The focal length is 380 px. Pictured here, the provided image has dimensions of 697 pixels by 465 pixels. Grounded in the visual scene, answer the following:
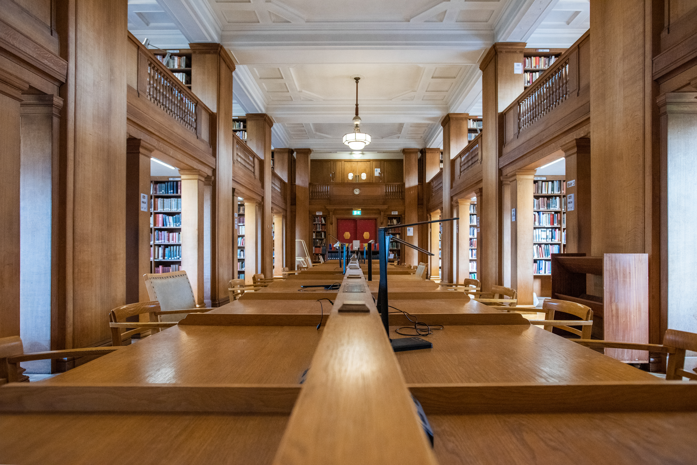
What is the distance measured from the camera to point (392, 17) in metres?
6.38

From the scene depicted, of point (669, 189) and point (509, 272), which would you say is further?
point (509, 272)

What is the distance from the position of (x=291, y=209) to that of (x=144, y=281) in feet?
32.8

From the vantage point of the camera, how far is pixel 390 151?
14406 millimetres

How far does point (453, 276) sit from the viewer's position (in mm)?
10047

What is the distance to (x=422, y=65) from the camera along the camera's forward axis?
7793 millimetres

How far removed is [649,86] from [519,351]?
3.13m

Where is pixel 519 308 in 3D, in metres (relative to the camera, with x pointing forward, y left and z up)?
(2.80, -1.28, -0.57)

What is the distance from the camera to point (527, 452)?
0.73 meters

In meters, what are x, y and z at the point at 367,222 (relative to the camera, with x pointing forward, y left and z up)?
(14.84, -0.74, 0.38)

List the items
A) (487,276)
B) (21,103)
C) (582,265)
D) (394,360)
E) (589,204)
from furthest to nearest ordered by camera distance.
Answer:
1. (487,276)
2. (589,204)
3. (582,265)
4. (21,103)
5. (394,360)

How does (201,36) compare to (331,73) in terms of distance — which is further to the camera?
(331,73)

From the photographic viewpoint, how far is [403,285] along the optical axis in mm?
3732

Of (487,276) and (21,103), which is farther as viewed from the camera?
(487,276)

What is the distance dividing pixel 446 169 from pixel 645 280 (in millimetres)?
7204

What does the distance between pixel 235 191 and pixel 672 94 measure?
707 centimetres

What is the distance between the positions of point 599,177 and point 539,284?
4902 mm

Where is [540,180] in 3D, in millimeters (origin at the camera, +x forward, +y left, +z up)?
(8383, -4300, 1162)

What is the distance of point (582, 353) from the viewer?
135 centimetres

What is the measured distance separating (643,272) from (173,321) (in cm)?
382

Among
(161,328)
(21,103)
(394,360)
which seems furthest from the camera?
(21,103)

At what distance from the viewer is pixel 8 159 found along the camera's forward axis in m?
2.66

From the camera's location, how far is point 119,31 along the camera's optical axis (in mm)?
3795
